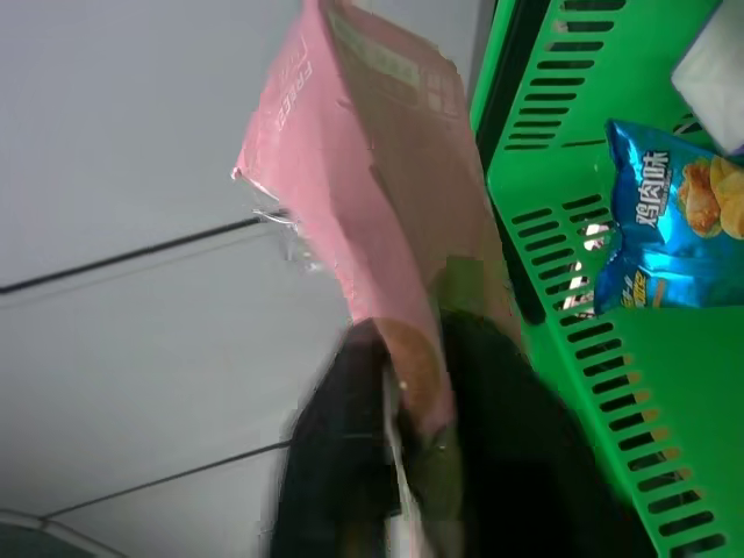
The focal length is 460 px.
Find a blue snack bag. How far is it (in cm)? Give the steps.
Location: (678, 194)
Edge pixels: (669, 134), (669, 306)
Span in the image = 306 − 134 = 172 px
True span ≈ 11.2 cm
Distance from the camera = focal length × true span / span in the image = 460 × 11.2 / 172 = 30.0 cm
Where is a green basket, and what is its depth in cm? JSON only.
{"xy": [572, 64], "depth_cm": 29.9}
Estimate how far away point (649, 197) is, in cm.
29.4
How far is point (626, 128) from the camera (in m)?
0.302
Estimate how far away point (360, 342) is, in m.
0.070
